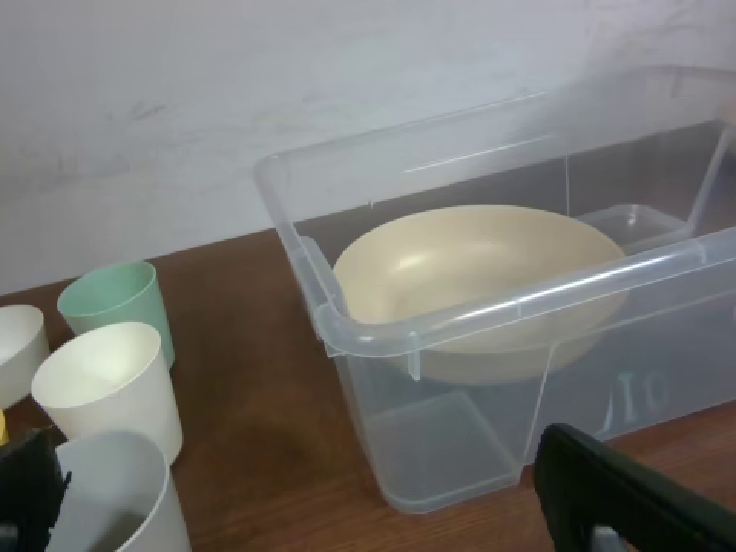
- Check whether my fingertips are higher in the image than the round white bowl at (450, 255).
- No.
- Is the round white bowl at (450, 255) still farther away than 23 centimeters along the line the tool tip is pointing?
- Yes
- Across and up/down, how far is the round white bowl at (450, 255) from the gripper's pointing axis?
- It's 12.4 centimeters to the right and 9.9 centimeters down in the gripper's frame.
